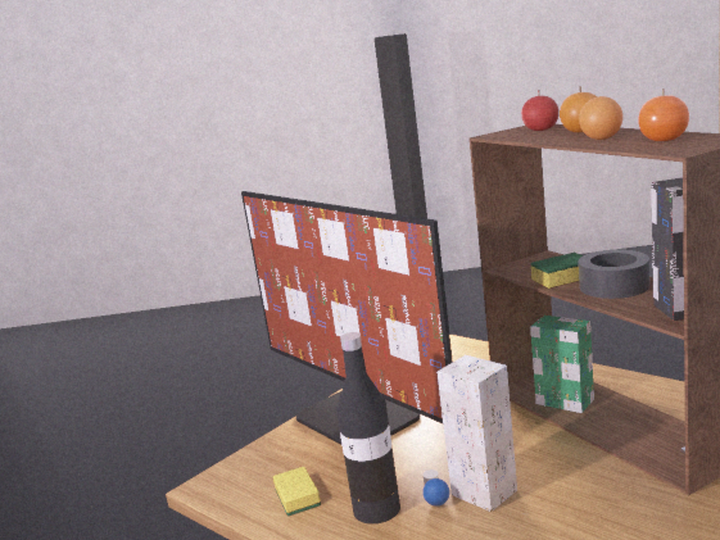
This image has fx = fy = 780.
Input: Is the ball at (437, 491) less than 2.2 metres from the camera?
(A) Yes
(B) No
Output: A
Input: Say how far the sponge at (297, 490) is from the ball at (437, 491).
(A) 0.16 metres
(B) 0.11 metres
(C) 0.23 metres
Output: C
Input: Estimate how far the box at (562, 363) lies from the spot at (380, 237) in the physical scene.
(A) 0.26 metres
(B) 0.42 metres
Output: B
Input: I'm trying to figure out how much farther back the spot at (173, 455) is than the sponge at (297, 490). Any idea?
(A) 3.09 metres
(B) 1.51 metres
(C) 6.34 metres
Output: B
Input: please estimate depth for the box at (562, 363)
(A) 1.41 metres
(B) 0.46 metres
(C) 0.97 metres
(D) 0.67 metres
Output: A
